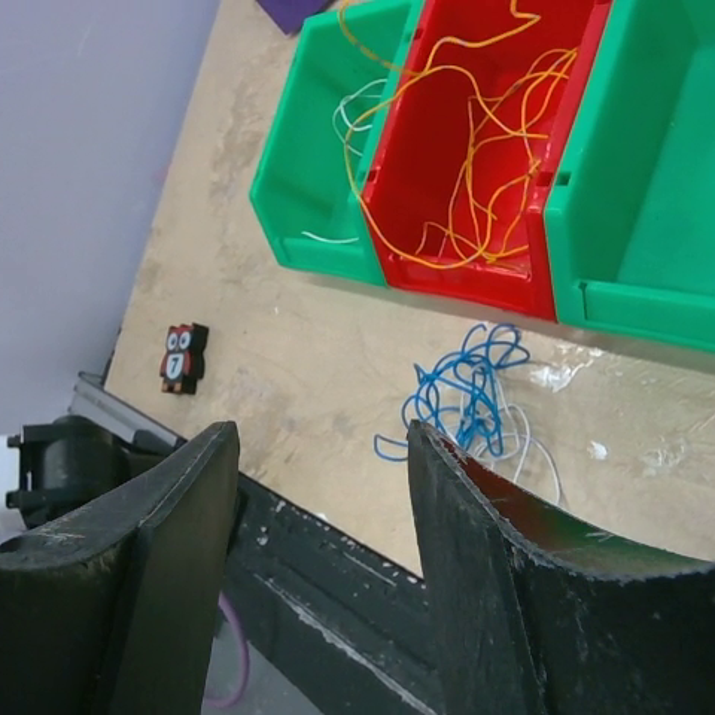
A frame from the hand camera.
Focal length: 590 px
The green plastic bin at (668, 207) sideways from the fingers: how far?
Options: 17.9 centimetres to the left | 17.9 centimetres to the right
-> 17.9 centimetres to the right
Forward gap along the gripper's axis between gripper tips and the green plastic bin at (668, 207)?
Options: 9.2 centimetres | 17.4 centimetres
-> 17.4 centimetres
